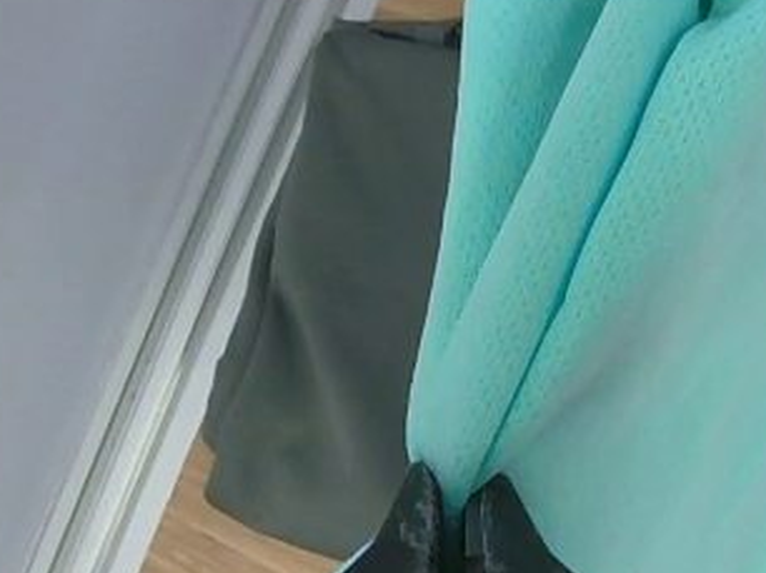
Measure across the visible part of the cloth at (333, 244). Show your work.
Physical size ≈ 19.4 cm
Edge pixels: (291, 542), (364, 27)
Size in the image = √((364 − 291)² + (542 − 27)²) = 520 px
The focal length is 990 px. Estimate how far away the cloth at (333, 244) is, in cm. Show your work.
Depth = focal length × physical size ÷ size in the image = 990 × 19.4 ÷ 520 = 36.9 cm
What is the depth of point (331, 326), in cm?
35.8
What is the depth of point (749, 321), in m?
0.187
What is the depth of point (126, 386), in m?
0.423
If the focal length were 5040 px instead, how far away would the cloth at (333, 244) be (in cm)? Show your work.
Depth = focal length × physical size ÷ size in the image = 5040 × 19.4 ÷ 520 = 188.0 cm
